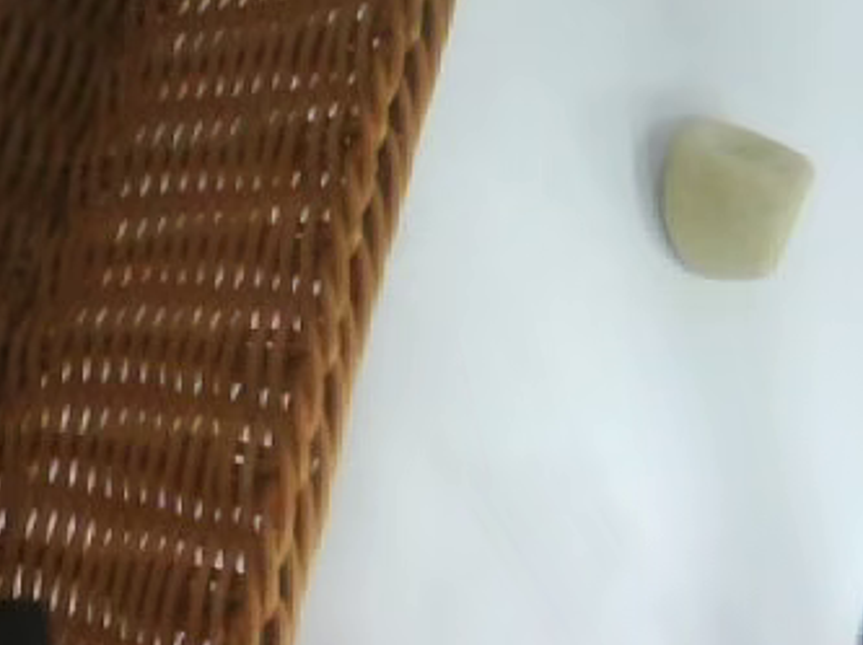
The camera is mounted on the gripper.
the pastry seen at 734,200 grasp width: 5.2 cm
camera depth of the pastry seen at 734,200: 47.8 cm
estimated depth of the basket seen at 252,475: 24.9 cm
